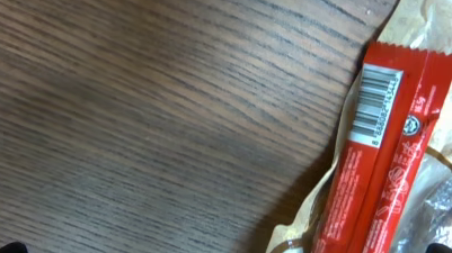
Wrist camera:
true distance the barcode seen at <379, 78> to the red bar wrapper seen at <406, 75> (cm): 1.0
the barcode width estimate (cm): 1.3
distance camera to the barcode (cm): 15.0
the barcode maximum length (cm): 3.2
